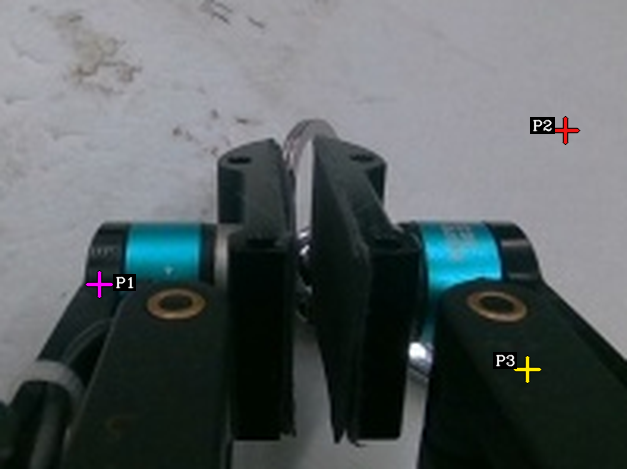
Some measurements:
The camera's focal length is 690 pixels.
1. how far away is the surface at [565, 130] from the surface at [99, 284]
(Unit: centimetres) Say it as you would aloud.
Twelve centimetres.
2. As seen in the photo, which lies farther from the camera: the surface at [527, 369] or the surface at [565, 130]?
The surface at [565, 130].
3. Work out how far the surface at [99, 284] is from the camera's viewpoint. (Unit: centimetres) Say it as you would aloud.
Eight centimetres.
